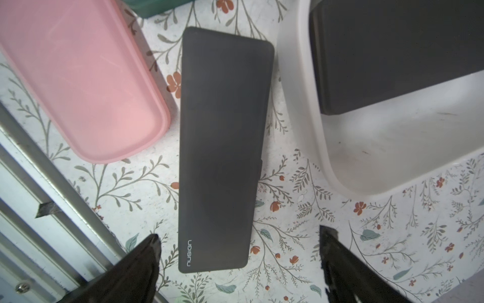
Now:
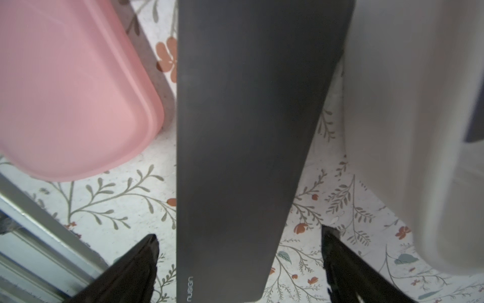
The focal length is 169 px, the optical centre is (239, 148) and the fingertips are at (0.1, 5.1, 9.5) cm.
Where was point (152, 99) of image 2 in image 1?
[164, 107]
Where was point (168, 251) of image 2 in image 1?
[171, 231]
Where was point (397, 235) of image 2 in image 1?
[355, 211]
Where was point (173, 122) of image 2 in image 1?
[177, 123]
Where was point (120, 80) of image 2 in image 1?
[146, 96]
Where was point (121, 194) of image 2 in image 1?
[137, 179]
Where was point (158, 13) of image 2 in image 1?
[168, 59]
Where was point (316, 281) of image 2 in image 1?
[297, 260]
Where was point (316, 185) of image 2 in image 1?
[281, 168]
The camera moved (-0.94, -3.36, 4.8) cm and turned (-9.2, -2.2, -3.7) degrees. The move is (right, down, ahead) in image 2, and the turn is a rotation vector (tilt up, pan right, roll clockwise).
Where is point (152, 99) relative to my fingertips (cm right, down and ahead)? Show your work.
Same point in image 1: (164, 107)
Lens distortion: small
With the camera's turn undone = (164, 107) rotated by (9.2, 2.2, 3.7) degrees = (171, 73)
Shift in y = 73 - 99 = -26 px
Pixels from centre = 73 - 148 = -75 px
Depth = (focal length · move down - pixels from centre · move ahead) / shift = (169 · (-3.36) - (-75) · 4.8) / (-26) = (-567.84 - (-360)) / (-26) = -207.84 / (-26) = 8.0 cm
Right of the camera = (x - centre x) · depth / focal length = (152 - 239) · 8.0 / 169 = -4.1 cm
Down from the camera = (y - centre y) · depth / focal length = (99 - 148) · 8.0 / 169 = -2.3 cm
From the fingertips = (right, down, depth) - fingertips = (-4.1, -2.3, 8.0) - (0.1, 5.1, 9.5) = (-4.2, -7.4, -1.5) cm
Between the fingers? no
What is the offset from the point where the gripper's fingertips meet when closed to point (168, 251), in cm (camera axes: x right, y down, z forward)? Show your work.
Same point in image 1: (171, 231)
Lens distortion: small
With the camera's turn undone = (171, 231) rotated by (9.2, 2.2, 3.7) degrees = (178, 195)
Shift in y = 195 - 251 = -56 px
Pixels from centre = 195 - 148 = 47 px
Depth = (focal length · move down - pixels from centre · move ahead) / shift = (169 · (-3.36) - 47 · 4.8) / (-56) = (-567.84 - 225.6) / (-56) = -793.44 / (-56) = 14.2 cm
Right of the camera ≈ -6.0 cm
Down from the camera ≈ 8.1 cm
From the fingertips = (right, down, depth) - fingertips = (-6.0, 8.1, 14.2) - (0.1, 5.1, 9.5) = (-6.1, 3.0, 4.7) cm
Between the fingers? no
